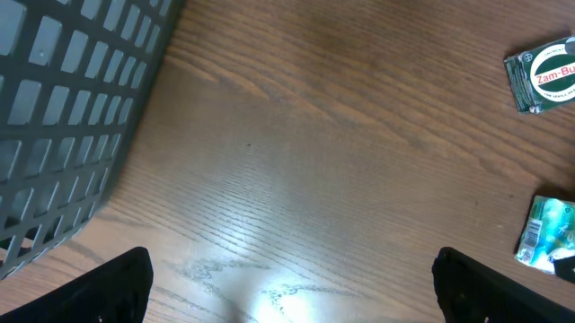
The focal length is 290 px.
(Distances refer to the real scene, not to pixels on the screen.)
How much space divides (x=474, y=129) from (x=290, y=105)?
203 mm

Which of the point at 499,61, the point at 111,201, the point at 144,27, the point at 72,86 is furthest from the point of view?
the point at 111,201

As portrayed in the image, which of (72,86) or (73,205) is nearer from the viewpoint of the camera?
(72,86)

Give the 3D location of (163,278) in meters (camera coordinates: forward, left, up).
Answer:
(0.343, 0.151, -0.138)

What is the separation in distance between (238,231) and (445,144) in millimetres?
250

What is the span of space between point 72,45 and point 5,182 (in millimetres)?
88

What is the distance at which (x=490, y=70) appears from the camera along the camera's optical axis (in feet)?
1.02

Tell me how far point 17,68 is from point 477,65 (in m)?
0.38

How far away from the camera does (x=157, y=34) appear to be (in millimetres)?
275

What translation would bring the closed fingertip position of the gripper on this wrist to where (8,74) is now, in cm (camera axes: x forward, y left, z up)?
(4.5, 13.5, 7.6)

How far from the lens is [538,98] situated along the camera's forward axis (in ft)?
0.94

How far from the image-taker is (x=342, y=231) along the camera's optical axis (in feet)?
1.08

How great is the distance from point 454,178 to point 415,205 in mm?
51

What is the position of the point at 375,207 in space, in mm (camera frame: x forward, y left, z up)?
(327, -96, -51)

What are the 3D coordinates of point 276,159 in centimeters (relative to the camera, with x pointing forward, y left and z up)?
(32.6, 1.6, 0.3)

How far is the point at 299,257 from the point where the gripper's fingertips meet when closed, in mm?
251

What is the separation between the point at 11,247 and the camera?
0.19m

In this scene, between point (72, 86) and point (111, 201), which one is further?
point (111, 201)

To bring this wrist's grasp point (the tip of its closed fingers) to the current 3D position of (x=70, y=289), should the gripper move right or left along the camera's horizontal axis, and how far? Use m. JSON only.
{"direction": "left", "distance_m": 0.049}

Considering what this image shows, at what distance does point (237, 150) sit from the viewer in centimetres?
32.7

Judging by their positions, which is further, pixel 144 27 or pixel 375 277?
pixel 375 277

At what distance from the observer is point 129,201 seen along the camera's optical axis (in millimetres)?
336

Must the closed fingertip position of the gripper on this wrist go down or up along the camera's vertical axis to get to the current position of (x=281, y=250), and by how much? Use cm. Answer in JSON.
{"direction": "down", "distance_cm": 6.8}

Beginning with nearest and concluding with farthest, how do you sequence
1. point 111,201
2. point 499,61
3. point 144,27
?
point 144,27 < point 499,61 < point 111,201

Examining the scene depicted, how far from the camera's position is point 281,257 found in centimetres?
33.5

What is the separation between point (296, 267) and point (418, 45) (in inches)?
11.03

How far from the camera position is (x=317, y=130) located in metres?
0.32
